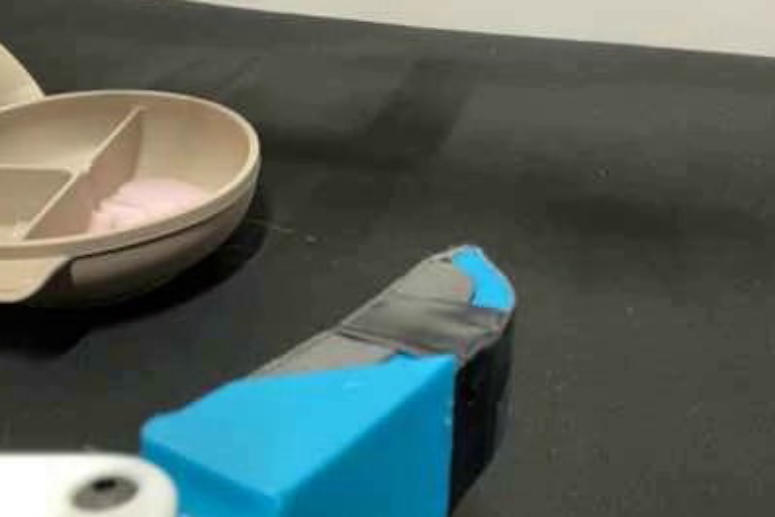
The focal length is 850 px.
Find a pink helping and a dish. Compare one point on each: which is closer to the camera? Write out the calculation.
Pink helping: pixel (147, 202), depth ≈ 40.6 cm
Dish: pixel (77, 183), depth ≈ 36.9 cm
Compare the depths: 36.9 < 40.6
Closer: dish
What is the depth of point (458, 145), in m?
0.491
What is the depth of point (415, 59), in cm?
60.5
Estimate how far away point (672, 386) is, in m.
0.325
